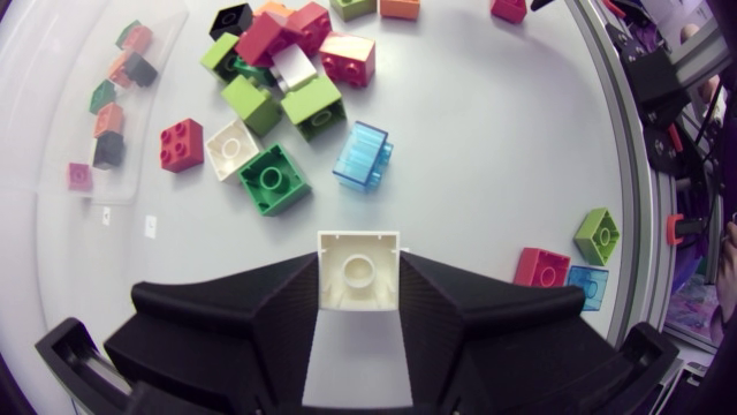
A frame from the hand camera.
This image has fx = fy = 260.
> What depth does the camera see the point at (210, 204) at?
167 millimetres
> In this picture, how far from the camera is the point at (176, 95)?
187 millimetres
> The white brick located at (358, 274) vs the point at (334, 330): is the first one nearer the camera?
Yes
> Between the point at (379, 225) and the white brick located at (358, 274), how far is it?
61 millimetres
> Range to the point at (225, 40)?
155 millimetres
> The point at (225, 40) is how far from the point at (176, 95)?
78 millimetres
